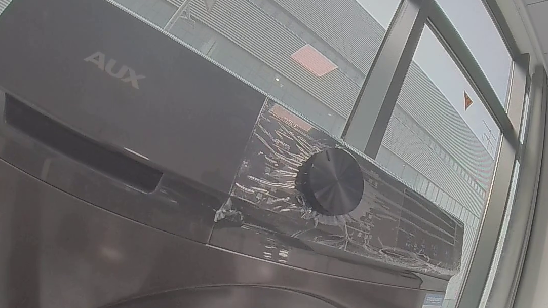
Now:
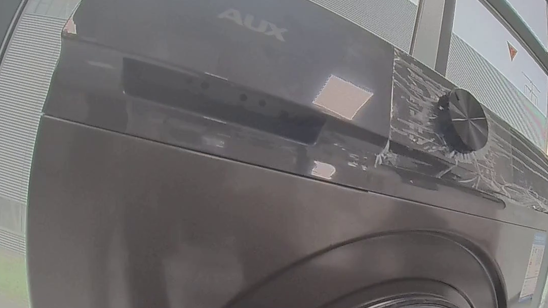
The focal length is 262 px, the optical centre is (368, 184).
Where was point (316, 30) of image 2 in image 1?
[177, 78]
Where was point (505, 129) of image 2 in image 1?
[398, 190]
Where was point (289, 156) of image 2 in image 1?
[128, 202]
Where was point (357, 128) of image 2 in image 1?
[195, 182]
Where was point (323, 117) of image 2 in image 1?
[161, 169]
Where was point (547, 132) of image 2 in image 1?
[491, 180]
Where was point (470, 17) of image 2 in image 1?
[434, 59]
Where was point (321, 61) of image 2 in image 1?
[172, 111]
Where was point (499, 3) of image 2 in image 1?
[462, 53]
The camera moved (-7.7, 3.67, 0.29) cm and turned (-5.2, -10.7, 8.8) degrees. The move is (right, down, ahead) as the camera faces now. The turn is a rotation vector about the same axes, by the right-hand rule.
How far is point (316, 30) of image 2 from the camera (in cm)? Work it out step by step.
In image 1: (177, 78)
Lens distortion: too large to triangulate
Depth: about 16.2 cm
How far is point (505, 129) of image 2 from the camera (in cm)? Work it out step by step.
In image 1: (398, 190)
Lens distortion: too large to triangulate
Depth: about 29.7 cm
